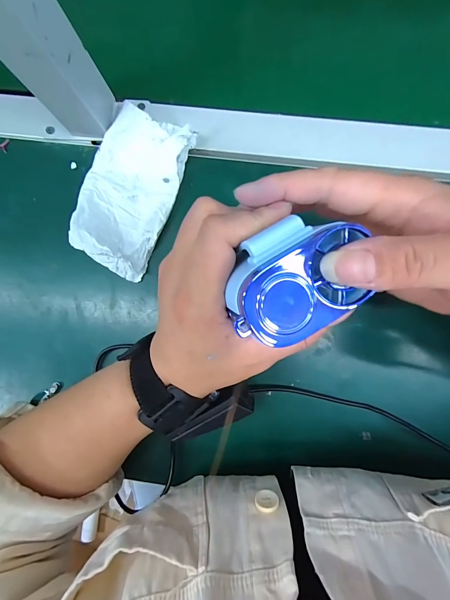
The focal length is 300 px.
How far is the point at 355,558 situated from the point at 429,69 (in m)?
0.81

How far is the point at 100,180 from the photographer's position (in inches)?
10.70

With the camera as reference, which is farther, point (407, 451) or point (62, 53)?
point (407, 451)

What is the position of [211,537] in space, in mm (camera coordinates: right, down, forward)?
(-8, 135, 171)

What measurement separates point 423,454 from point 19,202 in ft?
1.36

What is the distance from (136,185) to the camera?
27.3 cm

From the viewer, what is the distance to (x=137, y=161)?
0.27 m

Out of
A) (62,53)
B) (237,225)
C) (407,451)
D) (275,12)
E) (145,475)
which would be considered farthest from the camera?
(275,12)

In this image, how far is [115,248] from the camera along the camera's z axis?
263 mm

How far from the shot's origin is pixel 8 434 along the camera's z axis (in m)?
0.21

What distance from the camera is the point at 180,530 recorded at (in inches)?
6.92

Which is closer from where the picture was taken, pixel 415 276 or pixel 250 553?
pixel 415 276

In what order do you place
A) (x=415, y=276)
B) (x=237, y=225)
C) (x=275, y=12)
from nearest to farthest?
(x=415, y=276), (x=237, y=225), (x=275, y=12)

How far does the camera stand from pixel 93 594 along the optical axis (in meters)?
0.17

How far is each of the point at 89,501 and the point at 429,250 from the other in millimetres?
252

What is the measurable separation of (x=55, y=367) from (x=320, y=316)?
0.26 meters

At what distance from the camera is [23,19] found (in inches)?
6.69

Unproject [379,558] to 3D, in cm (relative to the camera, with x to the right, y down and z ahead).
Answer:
(7.9, 13.3, 15.5)

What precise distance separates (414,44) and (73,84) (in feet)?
2.24

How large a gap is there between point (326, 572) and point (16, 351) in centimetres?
29.3

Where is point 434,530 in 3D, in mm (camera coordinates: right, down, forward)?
(114, 125, 164)

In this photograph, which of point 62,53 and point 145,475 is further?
point 145,475

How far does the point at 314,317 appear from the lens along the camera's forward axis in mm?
130
